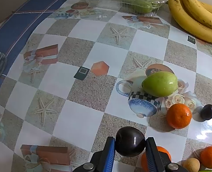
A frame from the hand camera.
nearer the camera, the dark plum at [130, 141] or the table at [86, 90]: the dark plum
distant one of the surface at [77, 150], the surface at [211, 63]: the surface at [211, 63]
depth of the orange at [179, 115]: 6.3 in
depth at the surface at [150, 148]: 3.5 in
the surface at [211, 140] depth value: 6.4 in
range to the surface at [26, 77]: 9.8 in
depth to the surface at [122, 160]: 6.6 in
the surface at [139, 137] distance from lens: 4.3 in
